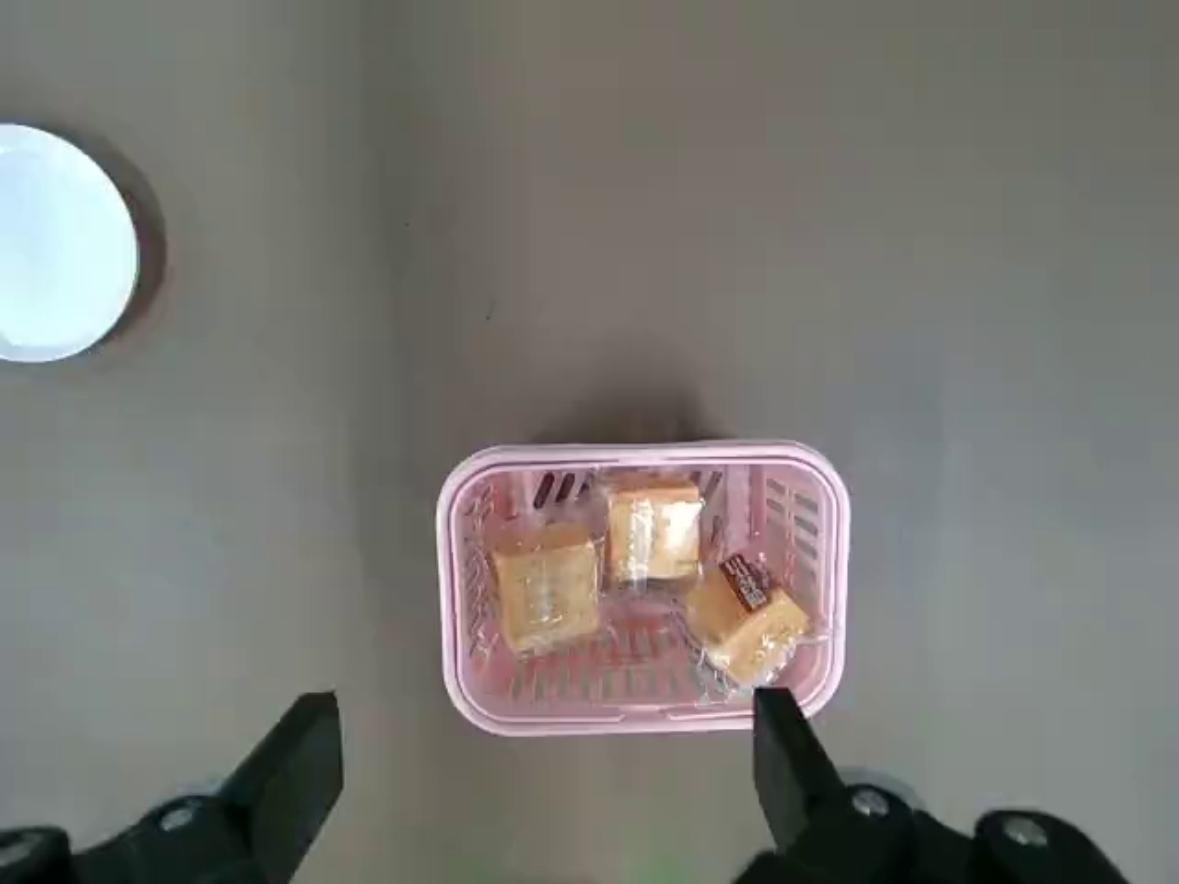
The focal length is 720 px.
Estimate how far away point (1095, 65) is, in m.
0.569
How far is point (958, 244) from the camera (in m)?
0.588
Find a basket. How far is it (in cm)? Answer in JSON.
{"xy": [623, 682], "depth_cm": 53.5}
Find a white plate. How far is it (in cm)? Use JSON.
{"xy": [67, 231], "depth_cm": 57.1}
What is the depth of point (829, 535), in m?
0.489
